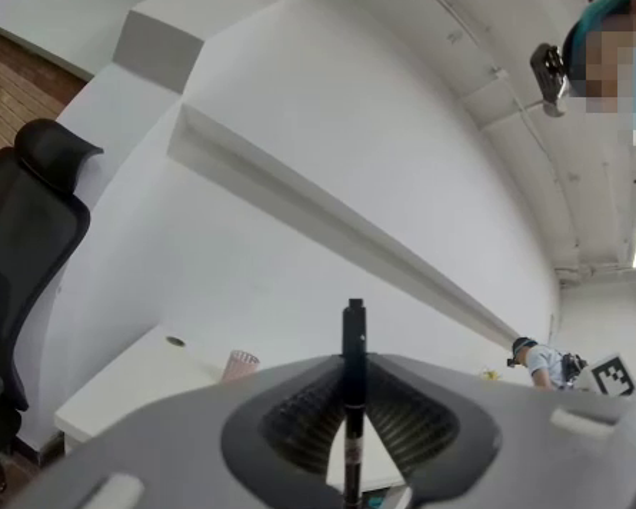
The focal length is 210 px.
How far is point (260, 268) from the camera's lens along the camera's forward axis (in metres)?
0.854

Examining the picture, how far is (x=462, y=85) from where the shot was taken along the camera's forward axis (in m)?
1.269

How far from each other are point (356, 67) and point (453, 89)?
1.075 m

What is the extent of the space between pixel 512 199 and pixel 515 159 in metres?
0.414

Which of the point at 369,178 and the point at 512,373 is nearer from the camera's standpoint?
the point at 369,178

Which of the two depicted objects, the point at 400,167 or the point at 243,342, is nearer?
the point at 243,342

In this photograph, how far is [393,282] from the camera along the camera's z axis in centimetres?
109.1

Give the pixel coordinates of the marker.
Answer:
[352, 368]

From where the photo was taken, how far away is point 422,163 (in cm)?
105.4

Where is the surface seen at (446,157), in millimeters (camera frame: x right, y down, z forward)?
(814, -628, 1165)

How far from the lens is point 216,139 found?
0.778 meters

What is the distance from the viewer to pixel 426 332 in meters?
1.154

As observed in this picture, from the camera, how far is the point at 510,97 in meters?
1.089

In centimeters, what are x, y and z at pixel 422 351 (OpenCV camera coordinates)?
(61.0, 58.3, 112.9)

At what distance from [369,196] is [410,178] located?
316mm

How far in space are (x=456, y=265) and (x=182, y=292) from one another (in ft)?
4.376

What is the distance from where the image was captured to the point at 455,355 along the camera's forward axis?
1.242 m

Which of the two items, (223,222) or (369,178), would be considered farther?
(369,178)
